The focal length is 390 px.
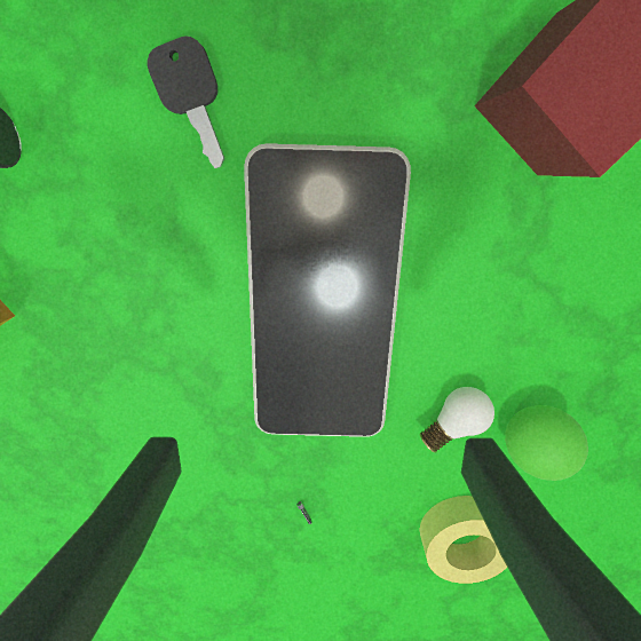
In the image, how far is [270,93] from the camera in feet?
0.564

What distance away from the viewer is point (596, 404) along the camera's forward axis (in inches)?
9.04

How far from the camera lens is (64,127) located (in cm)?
17.8

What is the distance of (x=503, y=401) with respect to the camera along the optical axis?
0.229 meters

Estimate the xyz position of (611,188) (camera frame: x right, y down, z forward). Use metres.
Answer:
(0.140, -0.063, 0.186)

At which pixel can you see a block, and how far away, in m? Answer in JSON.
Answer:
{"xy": [574, 90], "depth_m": 0.132}

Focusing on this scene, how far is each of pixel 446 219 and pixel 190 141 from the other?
127 mm

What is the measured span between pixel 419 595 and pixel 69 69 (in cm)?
38.7

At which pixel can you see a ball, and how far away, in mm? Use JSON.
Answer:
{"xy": [546, 442], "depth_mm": 198}

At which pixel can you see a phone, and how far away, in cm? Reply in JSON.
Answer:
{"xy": [323, 284], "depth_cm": 19.5}

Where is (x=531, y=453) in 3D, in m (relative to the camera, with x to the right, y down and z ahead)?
(0.110, 0.069, 0.202)

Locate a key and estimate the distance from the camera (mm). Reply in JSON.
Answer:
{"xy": [188, 87], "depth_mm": 168}

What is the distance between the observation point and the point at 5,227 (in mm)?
194

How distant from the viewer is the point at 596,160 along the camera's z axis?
0.459 ft

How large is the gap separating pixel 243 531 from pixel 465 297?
8.47 inches

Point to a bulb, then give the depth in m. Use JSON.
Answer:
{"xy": [459, 418], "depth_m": 0.206}

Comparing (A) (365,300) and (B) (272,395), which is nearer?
(A) (365,300)

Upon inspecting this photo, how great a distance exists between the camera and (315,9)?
16.1cm

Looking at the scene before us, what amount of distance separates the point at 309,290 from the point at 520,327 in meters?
0.118

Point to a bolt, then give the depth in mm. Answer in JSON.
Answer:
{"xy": [303, 511], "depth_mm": 257}

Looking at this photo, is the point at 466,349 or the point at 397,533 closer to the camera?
the point at 466,349

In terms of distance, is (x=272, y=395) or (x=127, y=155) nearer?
(x=127, y=155)

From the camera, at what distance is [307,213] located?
18.3cm
